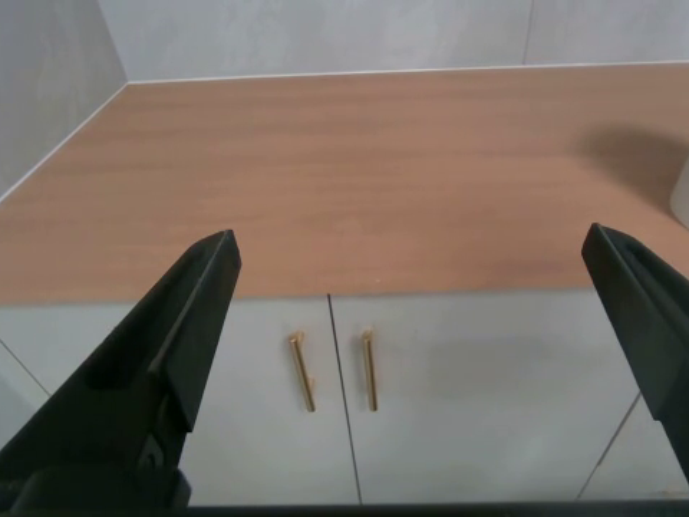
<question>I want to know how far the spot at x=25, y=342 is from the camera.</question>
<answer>Close to 57.6 cm.</answer>
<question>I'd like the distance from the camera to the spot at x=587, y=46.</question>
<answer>Around 86.8 cm.</answer>
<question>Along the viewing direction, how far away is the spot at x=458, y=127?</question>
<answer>Around 71.0 cm.</answer>
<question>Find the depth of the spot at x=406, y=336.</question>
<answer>That's 53.1 cm.</answer>
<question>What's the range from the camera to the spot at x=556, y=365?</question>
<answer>Its depth is about 56.8 cm.</answer>
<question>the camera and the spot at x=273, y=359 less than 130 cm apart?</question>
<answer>yes</answer>
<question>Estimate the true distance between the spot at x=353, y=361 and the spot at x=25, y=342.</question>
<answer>Somewhere around 38.8 cm.</answer>
